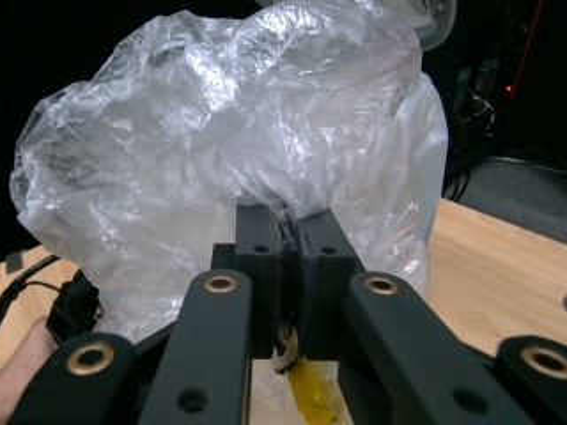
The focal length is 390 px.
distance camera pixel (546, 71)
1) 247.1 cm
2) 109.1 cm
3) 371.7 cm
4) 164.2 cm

4)

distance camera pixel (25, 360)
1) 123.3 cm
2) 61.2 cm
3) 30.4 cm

3)

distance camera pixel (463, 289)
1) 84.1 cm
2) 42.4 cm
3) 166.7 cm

2)

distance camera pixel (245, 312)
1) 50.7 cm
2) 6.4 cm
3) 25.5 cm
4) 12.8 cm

2)

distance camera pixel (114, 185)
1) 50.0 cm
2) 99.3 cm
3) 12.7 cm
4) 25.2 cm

3)

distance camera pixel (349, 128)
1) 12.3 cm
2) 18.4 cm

1)

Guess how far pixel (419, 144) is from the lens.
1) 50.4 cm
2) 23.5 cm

2)

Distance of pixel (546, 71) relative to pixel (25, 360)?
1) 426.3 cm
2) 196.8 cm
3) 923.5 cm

2)

